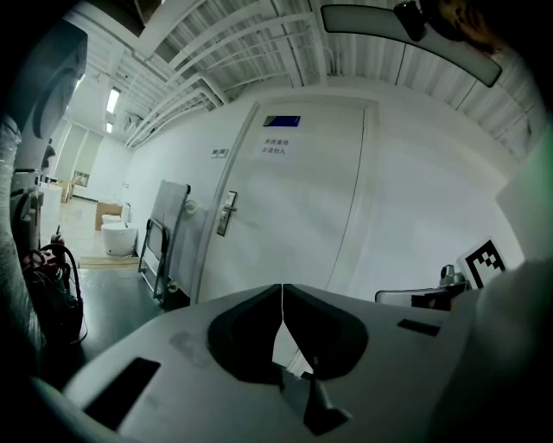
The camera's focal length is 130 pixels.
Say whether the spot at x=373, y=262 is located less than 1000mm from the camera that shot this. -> yes
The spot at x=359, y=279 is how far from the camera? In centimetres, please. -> 58.8cm
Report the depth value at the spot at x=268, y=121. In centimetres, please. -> 90.1cm
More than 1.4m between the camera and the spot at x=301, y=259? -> no
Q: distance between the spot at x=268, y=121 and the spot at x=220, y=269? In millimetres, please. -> 1197mm
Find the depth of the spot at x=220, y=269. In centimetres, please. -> 86.2cm
